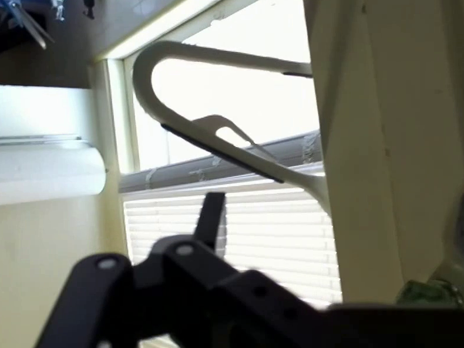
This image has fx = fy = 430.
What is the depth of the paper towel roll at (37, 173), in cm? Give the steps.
True size: about 13.0 cm
Opposite edges: (35, 149), (40, 200)
Size in the image = sqrt((40 - 35)^2 + (200 - 149)^2) = 51 px
Distance from the camera = focal length * true size / size in the image = 430 * 13.0 / 51 = 109.6 cm
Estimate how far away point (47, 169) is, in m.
1.086
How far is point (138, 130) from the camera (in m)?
1.266
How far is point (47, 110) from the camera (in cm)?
122.1
